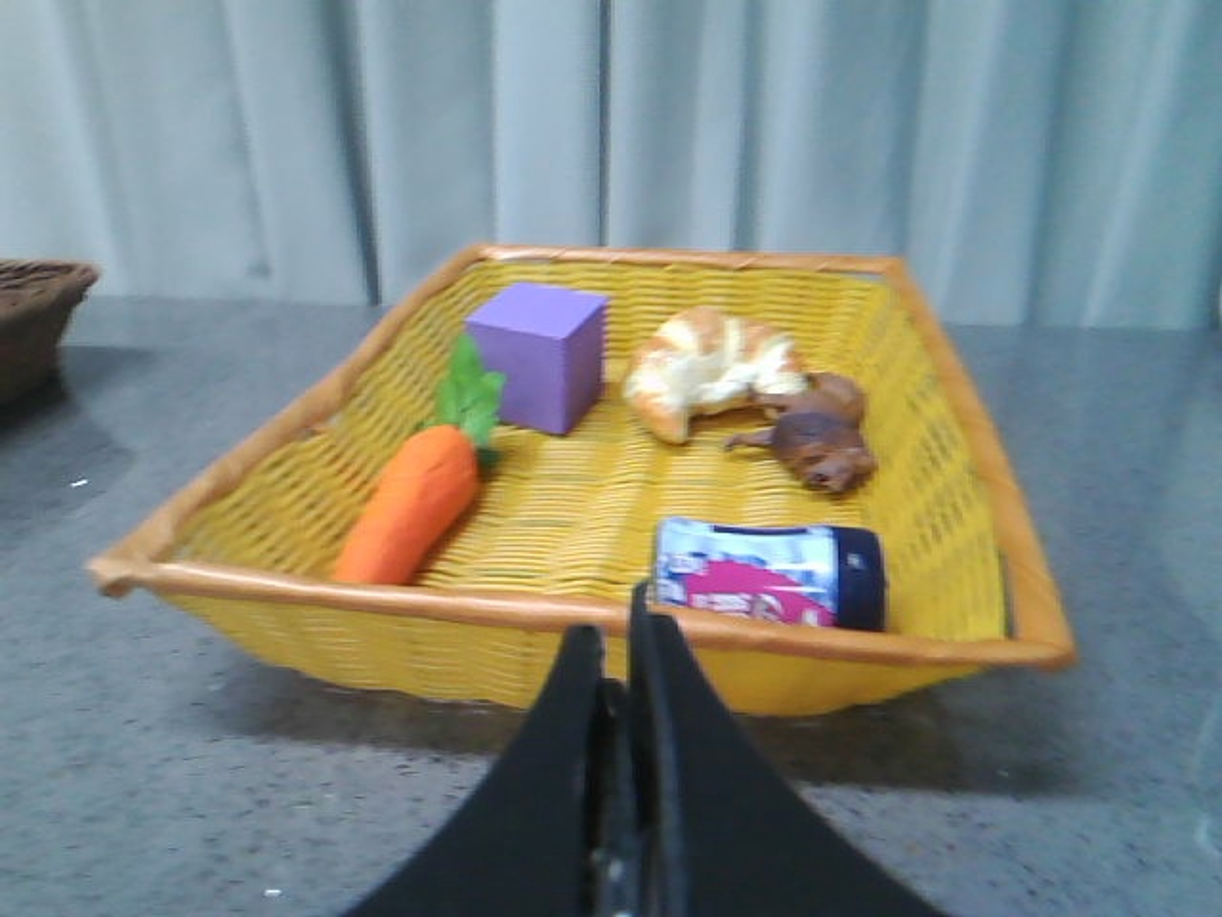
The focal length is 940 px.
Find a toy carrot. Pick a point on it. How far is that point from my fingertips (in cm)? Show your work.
Where the fingertips would meet: at (629, 694), depth: about 11.7 cm
Toy carrot: at (426, 488), depth: about 40.3 cm
Forward = object depth - fingertip depth = 40.3 - 11.7 = 28.6 cm
Right of the fingertips: about -8.0 cm
Down from the fingertips: about -1.0 cm
Total distance = sqrt(forward^2 + right^2 + down^2) = sqrt(28.6^2 + (-8.0)^2 + (-1.0)^2) = 29.7 cm
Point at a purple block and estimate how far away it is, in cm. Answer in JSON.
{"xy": [537, 333], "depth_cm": 48.9}
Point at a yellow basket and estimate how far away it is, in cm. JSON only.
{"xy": [548, 554], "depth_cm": 41.1}
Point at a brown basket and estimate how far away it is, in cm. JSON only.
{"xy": [41, 291], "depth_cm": 57.6}
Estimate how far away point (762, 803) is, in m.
0.074
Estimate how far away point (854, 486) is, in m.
0.455
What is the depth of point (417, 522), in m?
0.387
